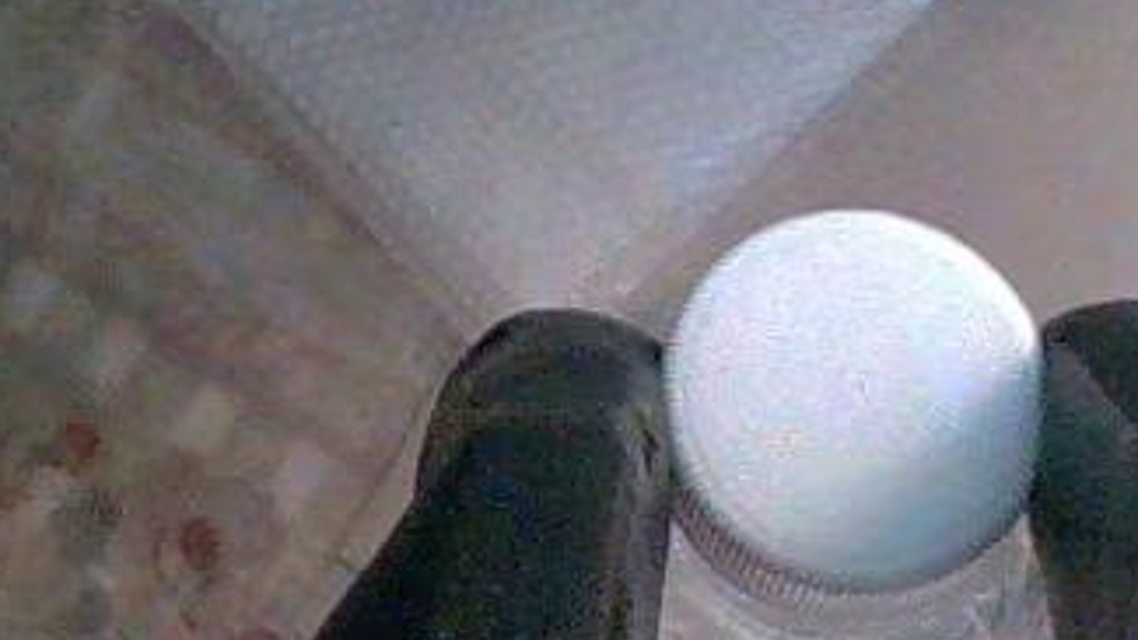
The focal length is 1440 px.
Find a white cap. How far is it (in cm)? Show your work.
Pixel: (852, 358)
Endpoints: (852, 211), (852, 585)
Span in the image = 585 - 211 = 374 px
Real span ≈ 2.6 cm
Depth = focal length · real span / span in the image = 1440 · 2.6 / 374 = 10.0 cm
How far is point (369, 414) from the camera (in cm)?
66.3
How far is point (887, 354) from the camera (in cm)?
9.5
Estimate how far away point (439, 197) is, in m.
0.652
